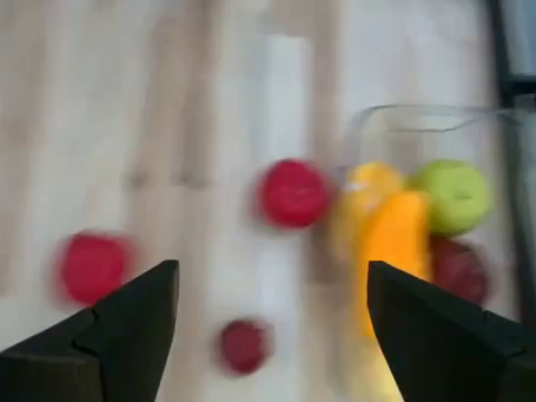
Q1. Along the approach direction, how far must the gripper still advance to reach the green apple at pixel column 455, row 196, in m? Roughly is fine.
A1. 0.22m

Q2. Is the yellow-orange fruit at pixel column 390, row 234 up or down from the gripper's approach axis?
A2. down

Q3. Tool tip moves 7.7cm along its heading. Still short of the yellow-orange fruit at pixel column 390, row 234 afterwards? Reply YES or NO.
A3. YES

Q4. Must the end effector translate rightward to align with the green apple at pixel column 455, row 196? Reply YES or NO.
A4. YES

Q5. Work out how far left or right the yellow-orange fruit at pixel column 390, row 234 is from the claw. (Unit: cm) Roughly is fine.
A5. right by 10cm

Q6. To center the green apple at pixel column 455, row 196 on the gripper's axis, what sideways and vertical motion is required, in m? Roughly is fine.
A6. right by 0.18m; down by 0.05m

